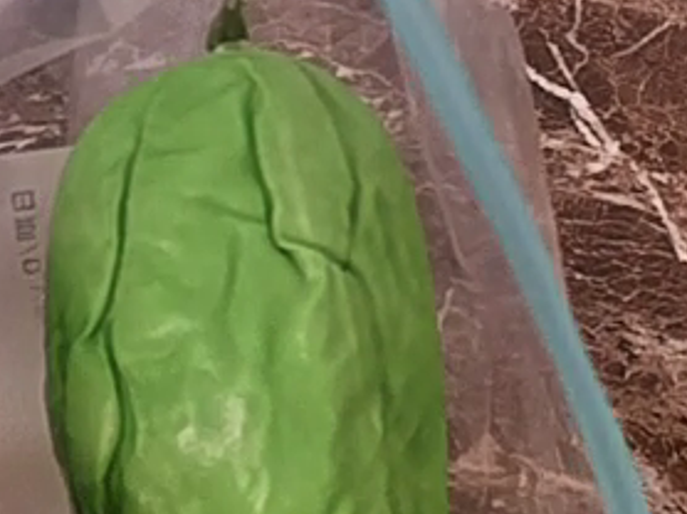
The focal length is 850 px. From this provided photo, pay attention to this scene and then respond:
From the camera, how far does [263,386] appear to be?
71 mm

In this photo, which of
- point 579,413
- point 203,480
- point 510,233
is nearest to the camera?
point 203,480

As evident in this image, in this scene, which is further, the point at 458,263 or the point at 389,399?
the point at 458,263

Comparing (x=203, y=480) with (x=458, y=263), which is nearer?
(x=203, y=480)

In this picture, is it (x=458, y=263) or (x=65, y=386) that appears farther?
(x=458, y=263)

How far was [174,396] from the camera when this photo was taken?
0.07 metres

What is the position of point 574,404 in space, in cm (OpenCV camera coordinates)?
(7.4, 4.7, 26.2)

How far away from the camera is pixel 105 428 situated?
0.07m

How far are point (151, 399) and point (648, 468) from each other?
0.22 m

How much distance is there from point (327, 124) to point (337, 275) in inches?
0.63

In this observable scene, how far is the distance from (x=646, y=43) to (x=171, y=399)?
1.058 feet

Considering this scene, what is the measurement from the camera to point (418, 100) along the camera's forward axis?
1.114 ft

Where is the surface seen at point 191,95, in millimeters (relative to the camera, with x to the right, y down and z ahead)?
(-15, -15, 79)

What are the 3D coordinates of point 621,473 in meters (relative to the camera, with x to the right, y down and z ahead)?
(0.086, 0.067, 0.247)

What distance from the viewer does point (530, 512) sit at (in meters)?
0.25

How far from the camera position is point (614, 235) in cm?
29.8

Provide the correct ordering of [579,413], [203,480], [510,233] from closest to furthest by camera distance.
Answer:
[203,480] → [579,413] → [510,233]

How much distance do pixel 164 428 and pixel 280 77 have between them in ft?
0.12

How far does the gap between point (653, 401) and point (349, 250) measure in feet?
0.72

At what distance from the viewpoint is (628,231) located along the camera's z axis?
0.975ft

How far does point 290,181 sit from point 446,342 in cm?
21.7

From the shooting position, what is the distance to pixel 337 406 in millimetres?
72

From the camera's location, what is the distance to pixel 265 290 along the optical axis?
0.236 ft
